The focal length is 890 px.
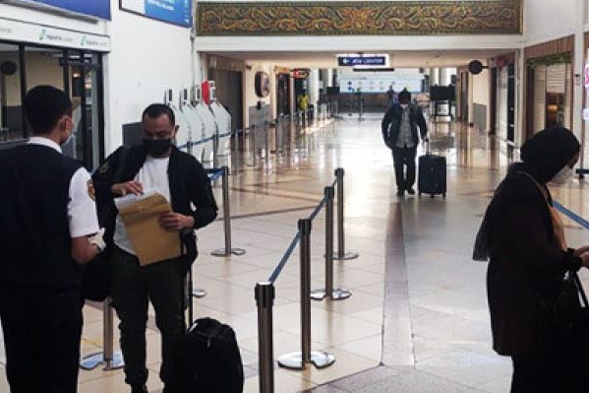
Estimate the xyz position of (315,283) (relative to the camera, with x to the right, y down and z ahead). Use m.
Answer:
(0.19, 0.78, 7.98)

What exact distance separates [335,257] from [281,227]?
2421 mm

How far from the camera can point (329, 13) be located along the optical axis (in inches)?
871

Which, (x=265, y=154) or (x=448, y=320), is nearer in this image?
(x=448, y=320)

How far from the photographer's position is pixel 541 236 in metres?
3.55

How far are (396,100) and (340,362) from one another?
8.51 m

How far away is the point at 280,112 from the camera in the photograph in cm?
4617

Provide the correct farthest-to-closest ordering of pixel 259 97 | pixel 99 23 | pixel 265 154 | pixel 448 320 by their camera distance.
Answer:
pixel 259 97 → pixel 265 154 → pixel 99 23 → pixel 448 320

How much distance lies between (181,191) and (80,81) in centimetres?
1138

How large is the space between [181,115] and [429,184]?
604cm

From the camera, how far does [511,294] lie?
3.66 m

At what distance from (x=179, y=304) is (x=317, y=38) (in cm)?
1810

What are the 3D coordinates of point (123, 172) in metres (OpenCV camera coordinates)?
(-0.87, -0.12, 4.63)

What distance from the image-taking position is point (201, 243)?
33.0ft

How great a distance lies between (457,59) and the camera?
30514 millimetres

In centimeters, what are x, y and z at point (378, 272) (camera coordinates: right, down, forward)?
(79, 71, 832)

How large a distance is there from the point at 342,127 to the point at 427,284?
109ft

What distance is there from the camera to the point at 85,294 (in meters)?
4.36

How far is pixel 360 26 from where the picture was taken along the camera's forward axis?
871 inches

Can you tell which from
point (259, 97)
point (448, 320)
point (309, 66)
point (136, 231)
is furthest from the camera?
point (309, 66)

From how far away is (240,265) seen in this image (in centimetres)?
881

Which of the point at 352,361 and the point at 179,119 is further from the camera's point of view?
the point at 179,119
